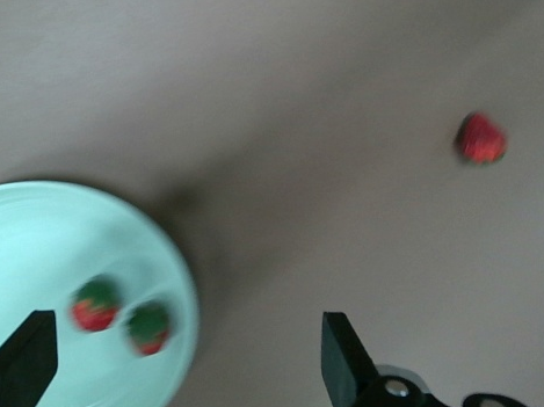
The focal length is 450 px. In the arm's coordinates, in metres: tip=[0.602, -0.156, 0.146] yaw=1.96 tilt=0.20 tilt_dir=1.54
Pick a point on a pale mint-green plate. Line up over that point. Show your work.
Pale mint-green plate: pixel (5, 251)
Going straight down, the gripper lands at: (164, 204)
Error right in the image ~ -0.105 m
Error up in the image ~ -0.022 m
Image right, in the arm's axes = (cos(yaw), sin(yaw)) = (cos(1.96), sin(1.96)) = (-0.379, 0.925)
Image up, in the arm's axes = (-sin(yaw), cos(yaw)) = (-0.925, -0.379)
Move = error right * image right + error up * image up = -0.105 * (-0.379, 0.925) + (-0.022) * (-0.925, -0.379) = (0.060, -0.089) m
New position = tip + move = (0.602, -0.156) + (0.060, -0.089) = (0.662, -0.245) m
Length of the move = sqrt(0.060**2 + (-0.089)**2) = 0.107 m
Lined up before the move (within 0.02 m)? 0.107 >= 0.02, so no
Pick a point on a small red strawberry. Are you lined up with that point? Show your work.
Small red strawberry: pixel (483, 140)
Going straight down, the gripper lands at: (164, 204)
Error right in the image ~ 0.238 m
Error up in the image ~ 0.037 m
Image right, in the arm's axes = (cos(yaw), sin(yaw)) = (cos(1.96), sin(1.96)) = (-0.379, 0.925)
Image up, in the arm's axes = (-sin(yaw), cos(yaw)) = (-0.925, -0.379)
Move = error right * image right + error up * image up = 0.238 * (-0.379, 0.925) + 0.037 * (-0.925, -0.379) = (-0.124, 0.206) m
New position = tip + move = (0.602, -0.156) + (-0.124, 0.206) = (0.478, 0.050) m
Length of the move = sqrt((-0.124)**2 + 0.206**2) = 0.240 m
Lined up (within 0.02 m)? 0.240 >= 0.02, so no
